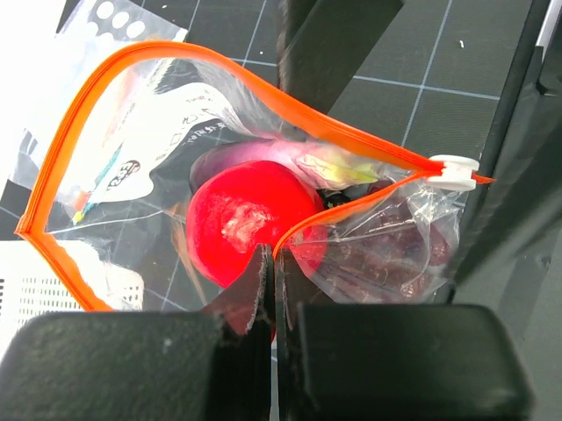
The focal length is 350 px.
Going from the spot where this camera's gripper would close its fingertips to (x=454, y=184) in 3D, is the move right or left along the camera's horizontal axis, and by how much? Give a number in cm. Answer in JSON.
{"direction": "right", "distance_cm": 6.1}

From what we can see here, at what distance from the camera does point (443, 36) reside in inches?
13.45

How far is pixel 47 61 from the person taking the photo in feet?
1.914

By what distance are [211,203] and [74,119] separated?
7.4 cm

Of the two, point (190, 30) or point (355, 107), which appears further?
point (190, 30)

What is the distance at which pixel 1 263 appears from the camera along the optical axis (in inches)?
20.42

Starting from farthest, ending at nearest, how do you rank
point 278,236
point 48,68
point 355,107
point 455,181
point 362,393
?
1. point 48,68
2. point 355,107
3. point 278,236
4. point 455,181
5. point 362,393

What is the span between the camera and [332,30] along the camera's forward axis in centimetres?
11.7

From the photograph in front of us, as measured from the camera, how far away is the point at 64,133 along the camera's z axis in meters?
0.158

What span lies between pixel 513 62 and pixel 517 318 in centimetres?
23.1

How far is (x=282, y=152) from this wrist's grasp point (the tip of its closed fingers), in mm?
53

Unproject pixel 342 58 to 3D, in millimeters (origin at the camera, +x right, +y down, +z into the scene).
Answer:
(23, -57, 127)

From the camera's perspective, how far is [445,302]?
312 millimetres

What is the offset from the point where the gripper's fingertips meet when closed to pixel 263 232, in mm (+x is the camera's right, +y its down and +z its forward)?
(-5, -9, 3)

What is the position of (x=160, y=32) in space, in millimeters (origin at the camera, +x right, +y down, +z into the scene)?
(-175, -259, 491)

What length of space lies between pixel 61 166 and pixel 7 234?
1.809 ft

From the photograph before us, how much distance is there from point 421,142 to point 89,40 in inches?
21.08

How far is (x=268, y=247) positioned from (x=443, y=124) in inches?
10.62

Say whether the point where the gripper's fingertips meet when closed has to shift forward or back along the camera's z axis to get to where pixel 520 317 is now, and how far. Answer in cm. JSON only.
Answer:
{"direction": "forward", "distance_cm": 13.7}

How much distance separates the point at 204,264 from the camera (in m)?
0.164

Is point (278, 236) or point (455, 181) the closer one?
point (455, 181)

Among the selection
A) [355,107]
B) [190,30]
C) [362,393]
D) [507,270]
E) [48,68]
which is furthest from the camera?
[48,68]

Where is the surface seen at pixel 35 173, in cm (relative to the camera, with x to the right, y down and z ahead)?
(-40.6, -6.5, 56.2)

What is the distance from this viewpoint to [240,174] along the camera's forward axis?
16.0cm

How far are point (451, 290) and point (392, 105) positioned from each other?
0.191m

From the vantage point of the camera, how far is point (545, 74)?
0.299 m
